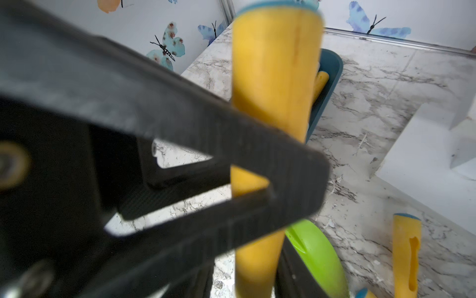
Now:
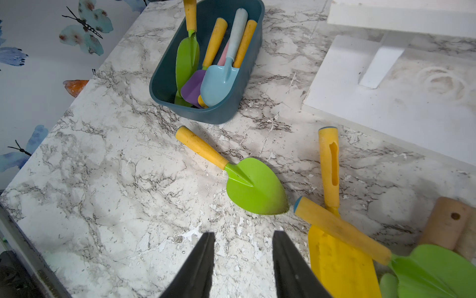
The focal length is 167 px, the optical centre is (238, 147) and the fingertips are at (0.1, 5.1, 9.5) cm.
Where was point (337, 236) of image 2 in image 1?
out of view
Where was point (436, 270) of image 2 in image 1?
out of view
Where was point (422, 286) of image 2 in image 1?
out of view
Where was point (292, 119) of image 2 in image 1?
[358, 187]
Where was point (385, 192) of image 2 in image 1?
out of view
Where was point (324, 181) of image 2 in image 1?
[397, 279]
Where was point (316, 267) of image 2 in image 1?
out of view
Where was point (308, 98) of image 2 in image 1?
[382, 170]
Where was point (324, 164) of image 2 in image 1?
[399, 258]
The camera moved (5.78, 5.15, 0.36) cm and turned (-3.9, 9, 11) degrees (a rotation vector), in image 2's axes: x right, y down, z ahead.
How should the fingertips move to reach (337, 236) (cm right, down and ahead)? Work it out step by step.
Match in image 1: out of view, so can't triangulate
Depth by eye ≈ 19.4 cm
Right of the camera ≈ 11.4 cm
Down from the camera ≈ 9.6 cm
From the fingertips = (right, down, depth) − fingertips = (11.4, 9.6, 19.4) − (0.1, 5.1, 9.5) = (11.3, 4.5, 9.9) cm
Between the fingers? no
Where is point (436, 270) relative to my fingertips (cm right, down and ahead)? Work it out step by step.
Match in image 1: out of view, so can't triangulate
Depth by eye ≈ 16.4 cm
Right of the camera ≈ 19.5 cm
Down from the camera ≈ 11.3 cm
From the fingertips = (right, down, depth) − fingertips = (19.5, 11.3, 16.4) − (0.1, 5.1, 9.5) = (19.4, 6.2, 6.9) cm
Between the fingers? no
